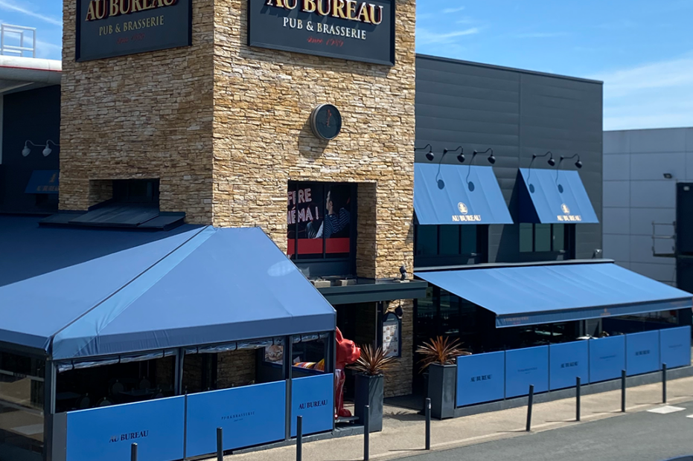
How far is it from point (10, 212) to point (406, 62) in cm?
1123

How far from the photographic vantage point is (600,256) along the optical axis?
94.2 feet

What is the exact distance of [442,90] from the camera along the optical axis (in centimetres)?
2346

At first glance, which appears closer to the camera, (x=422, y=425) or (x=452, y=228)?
(x=422, y=425)

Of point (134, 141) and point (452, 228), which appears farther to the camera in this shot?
point (452, 228)

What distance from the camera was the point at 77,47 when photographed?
20.2 meters

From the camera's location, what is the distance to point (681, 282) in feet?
112

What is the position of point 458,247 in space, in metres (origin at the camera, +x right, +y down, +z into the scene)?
(3.23, 0.50, 24.12)

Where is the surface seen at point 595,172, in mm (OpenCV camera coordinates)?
(8459, -1957, 28483)

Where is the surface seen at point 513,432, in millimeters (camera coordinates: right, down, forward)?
(3532, 4261, 17651)

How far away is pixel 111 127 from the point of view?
64.4ft

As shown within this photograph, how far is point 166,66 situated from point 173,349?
23.1 ft

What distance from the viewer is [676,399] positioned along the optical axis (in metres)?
21.4

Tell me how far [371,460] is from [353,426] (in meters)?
2.25

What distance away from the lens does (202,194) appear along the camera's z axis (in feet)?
58.4

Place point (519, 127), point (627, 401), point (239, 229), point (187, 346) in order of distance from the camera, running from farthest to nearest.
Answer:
1. point (519, 127)
2. point (627, 401)
3. point (239, 229)
4. point (187, 346)

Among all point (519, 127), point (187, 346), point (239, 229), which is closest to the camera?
point (187, 346)

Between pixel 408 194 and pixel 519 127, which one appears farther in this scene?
pixel 519 127

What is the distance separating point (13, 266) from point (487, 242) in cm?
1313

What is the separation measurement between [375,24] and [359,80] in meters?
1.46

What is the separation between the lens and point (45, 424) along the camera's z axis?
13.2m

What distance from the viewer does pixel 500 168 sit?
2513 cm

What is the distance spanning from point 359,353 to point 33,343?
6992 millimetres
